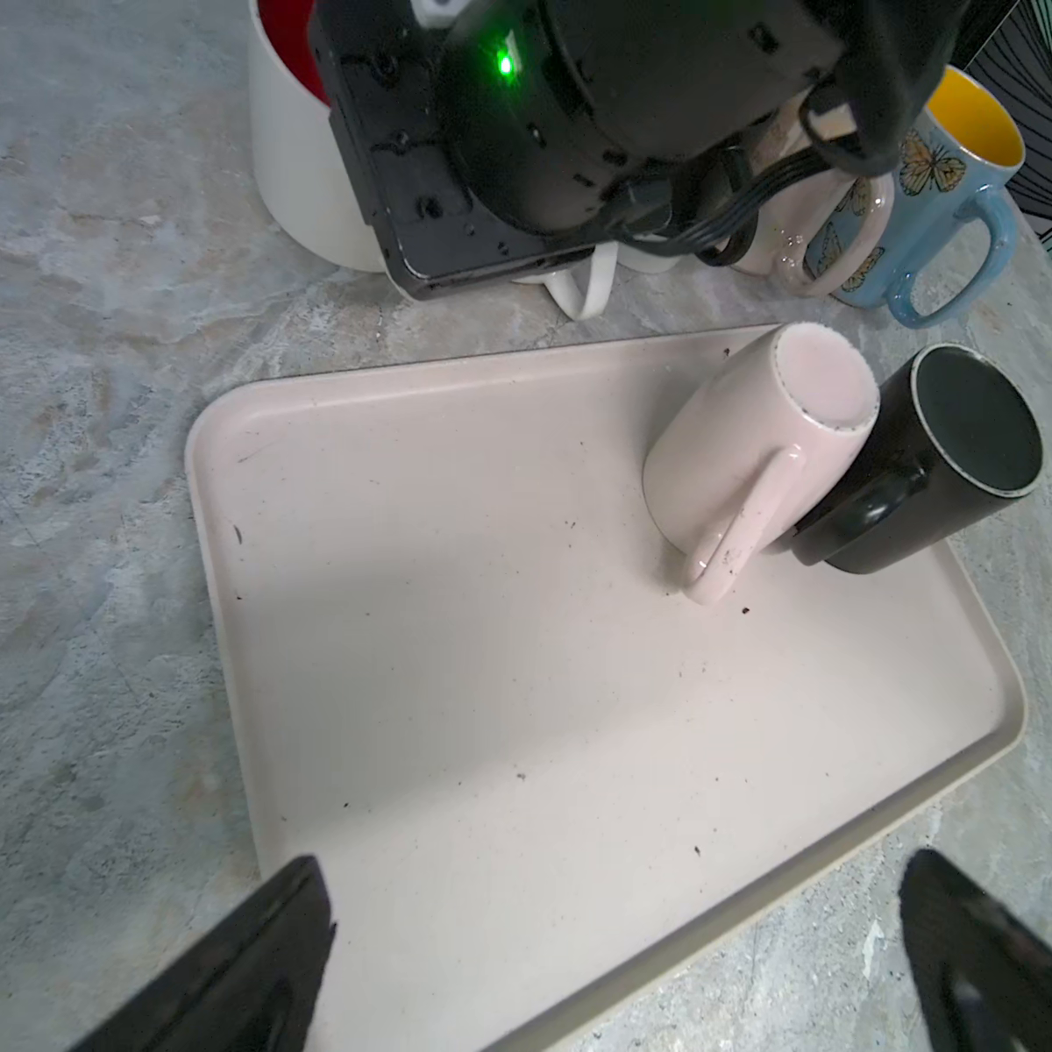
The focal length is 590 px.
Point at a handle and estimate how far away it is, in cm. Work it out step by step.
Location: (714, 564)
Opposite edges: (689, 597), (804, 456)
Size in the image = sqrt((804 - 689)**2 + (597 - 456)**2) = 182 px
Physical size ~ 7.7 cm
Distance = focal length * physical size / size in the image = 590 * 7.7 / 182 = 25.0 cm
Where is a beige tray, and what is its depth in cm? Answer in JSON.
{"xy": [563, 761], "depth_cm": 25.2}
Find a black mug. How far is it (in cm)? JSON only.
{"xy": [948, 462], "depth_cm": 25.6}
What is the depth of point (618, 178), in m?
0.147
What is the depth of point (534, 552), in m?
0.281
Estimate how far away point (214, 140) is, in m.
0.309
